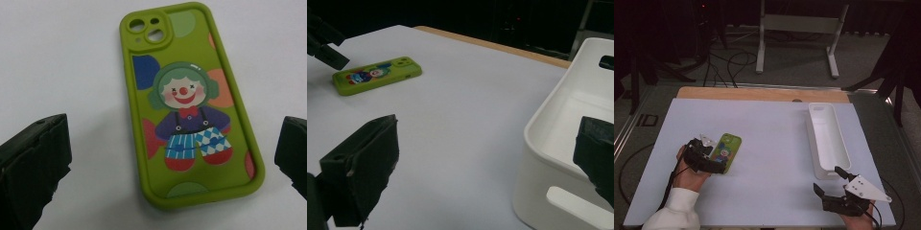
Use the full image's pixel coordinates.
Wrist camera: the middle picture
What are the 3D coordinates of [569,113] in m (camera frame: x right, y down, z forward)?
(0.162, -0.002, 0.305)

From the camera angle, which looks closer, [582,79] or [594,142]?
[594,142]

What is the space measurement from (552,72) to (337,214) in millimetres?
441

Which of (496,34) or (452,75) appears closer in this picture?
(452,75)

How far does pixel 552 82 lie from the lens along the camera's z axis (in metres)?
0.388

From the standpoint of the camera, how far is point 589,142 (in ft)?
0.262

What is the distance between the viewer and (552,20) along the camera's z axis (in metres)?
2.016

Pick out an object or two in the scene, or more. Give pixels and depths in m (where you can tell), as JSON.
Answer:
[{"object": "bin", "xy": [550, 102]}, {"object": "case", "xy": [377, 74], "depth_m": 0.388}]

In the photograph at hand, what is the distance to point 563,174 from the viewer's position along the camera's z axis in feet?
0.415

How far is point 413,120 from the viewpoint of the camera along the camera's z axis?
30.1 cm

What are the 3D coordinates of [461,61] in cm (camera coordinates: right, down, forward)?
(0.1, -11.8, 46.0)

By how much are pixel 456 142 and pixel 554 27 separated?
220.6cm

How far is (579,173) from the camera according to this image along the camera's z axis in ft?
0.394

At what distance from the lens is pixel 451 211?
0.196 meters

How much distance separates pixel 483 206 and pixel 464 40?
0.524m

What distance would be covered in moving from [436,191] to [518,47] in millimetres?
2127

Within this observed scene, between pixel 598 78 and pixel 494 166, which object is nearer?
pixel 494 166

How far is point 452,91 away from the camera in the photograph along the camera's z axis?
14.27 inches
